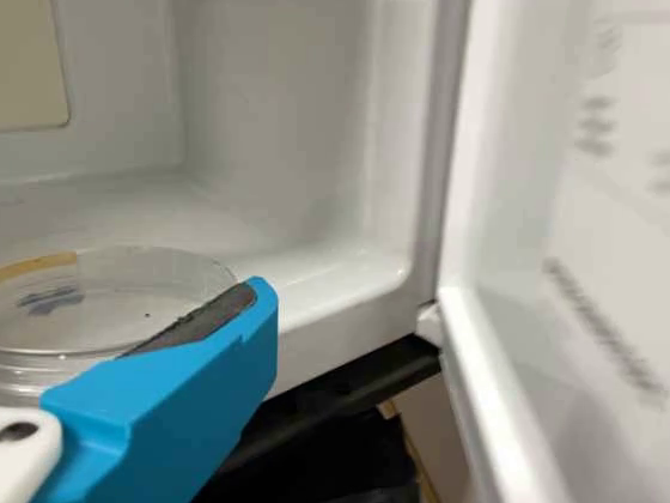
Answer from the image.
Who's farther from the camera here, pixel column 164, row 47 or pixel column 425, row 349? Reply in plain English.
Of pixel column 164, row 47 and pixel column 425, row 349, the more remote from the camera is pixel column 164, row 47.

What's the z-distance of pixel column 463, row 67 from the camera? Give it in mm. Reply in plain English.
As far as I can tell, pixel column 463, row 67 is 220 millimetres from the camera.

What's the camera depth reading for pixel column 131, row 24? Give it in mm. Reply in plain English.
Measured from the camera, pixel column 131, row 24 is 388 millimetres away.

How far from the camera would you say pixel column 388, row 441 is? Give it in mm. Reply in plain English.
In this image, the depth of pixel column 388, row 441 is roughly 280 millimetres.

